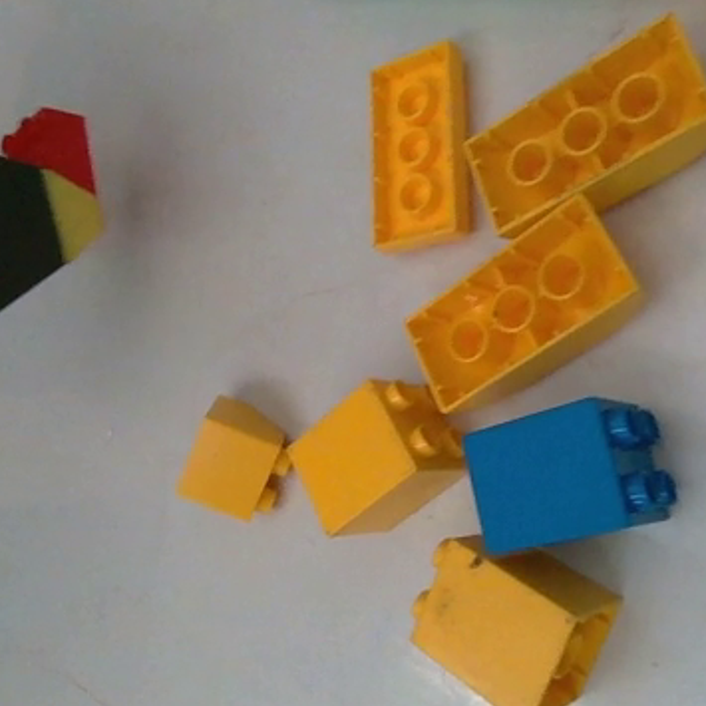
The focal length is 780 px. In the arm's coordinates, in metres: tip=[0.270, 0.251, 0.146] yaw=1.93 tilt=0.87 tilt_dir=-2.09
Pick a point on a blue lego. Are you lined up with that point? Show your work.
Blue lego: at (567, 474)
Where the gripper would land if lowered straight down: (684, 556)
Error right in the image: about -0.017 m
Error up in the image: about 0.021 m
Image right, in the arm's axes = (cos(yaw), sin(yaw)) = (cos(1.93), sin(1.93)) = (-0.352, 0.936)
Image up, in the arm's axes = (-sin(yaw), cos(yaw)) = (-0.936, -0.352)
Move = error right * image right + error up * image up = -0.017 * (-0.352, 0.936) + 0.021 * (-0.936, -0.352) = (-0.014, -0.023) m
New position = tip + move = (0.270, 0.251) + (-0.014, -0.023) = (0.256, 0.228) m
Length of the move = sqrt((-0.014)^2 + (-0.023)^2) = 0.027 m
Lined up (within 0.02 m)? 0.027 >= 0.02, so no
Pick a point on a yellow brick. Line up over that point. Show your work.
Yellow brick: at (518, 625)
Where the gripper would land if lowered straight down: (684, 556)
Error right in the image: about -0.032 m
Error up in the image: about -0.016 m
Image right, in the arm's axes = (cos(yaw), sin(yaw)) = (cos(1.93), sin(1.93)) = (-0.352, 0.936)
Image up, in the arm's axes = (-sin(yaw), cos(yaw)) = (-0.936, -0.352)
Move = error right * image right + error up * image up = -0.032 * (-0.352, 0.936) + (-0.016) * (-0.936, -0.352) = (0.026, -0.024) m
New position = tip + move = (0.270, 0.251) + (0.026, -0.024) = (0.296, 0.227) m
Length of the move = sqrt(0.026^2 + (-0.024)^2) = 0.035 m
Lined up before moving (within 0.02 m)? 0.035 >= 0.02, so no
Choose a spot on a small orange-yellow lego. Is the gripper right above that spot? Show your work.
Small orange-yellow lego: at (239, 460)
Where the gripper would land if lowered straight down: (684, 556)
Error right in the image: about -0.142 m
Error up in the image: about 0.026 m
Image right, in the arm's axes = (cos(yaw), sin(yaw)) = (cos(1.93), sin(1.93)) = (-0.352, 0.936)
Image up, in the arm's axes = (-sin(yaw), cos(yaw)) = (-0.936, -0.352)
Move = error right * image right + error up * image up = -0.142 * (-0.352, 0.936) + 0.026 * (-0.936, -0.352) = (0.026, -0.142) m
New position = tip + move = (0.270, 0.251) + (0.026, -0.142) = (0.296, 0.109) m
Length of the move = sqrt(0.026^2 + (-0.142)^2) = 0.144 m
Lined up (within 0.02 m)? 0.144 >= 0.02, so no
